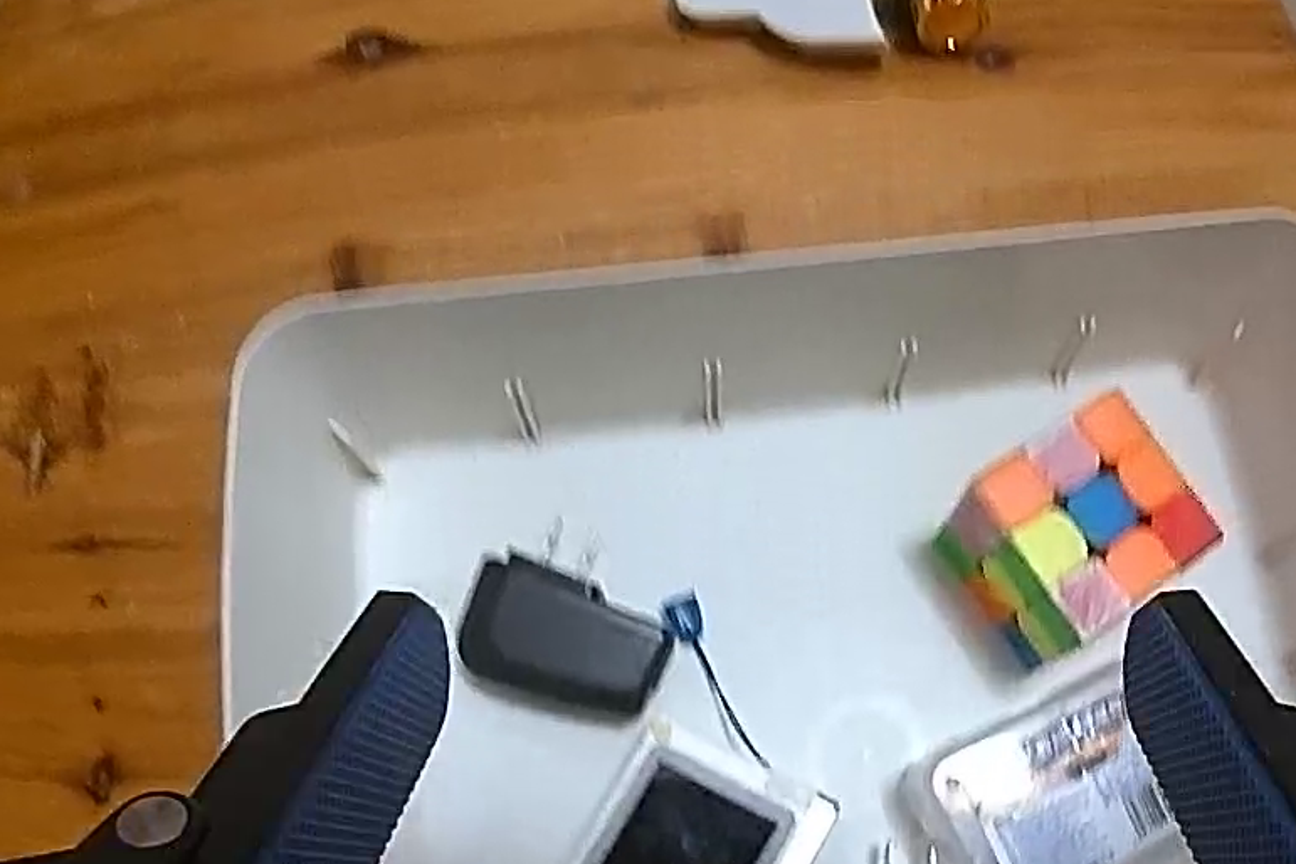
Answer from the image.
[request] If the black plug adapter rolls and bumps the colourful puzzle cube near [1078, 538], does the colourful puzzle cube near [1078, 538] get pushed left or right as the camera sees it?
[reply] Right
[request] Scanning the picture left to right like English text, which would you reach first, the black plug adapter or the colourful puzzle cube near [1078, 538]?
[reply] The black plug adapter
